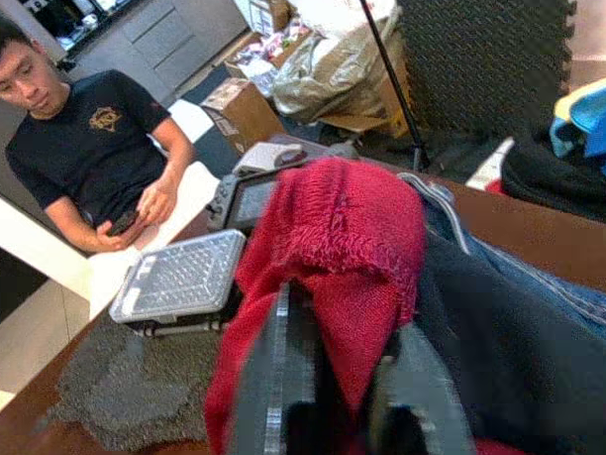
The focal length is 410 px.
Operator: Guess how far the spot at column 45, row 62 is from the lens. Round it. Don't use digits.
Robot: One hundred centimetres.
Operator: Which is nearest the camera out of the spot at column 515, row 78 and the red fabric near column 342, row 229?
Robot: The red fabric near column 342, row 229.
Operator: Is the spot at column 172, row 142 farther from the camera than the spot at column 293, row 315? Yes or no?
Robot: Yes.
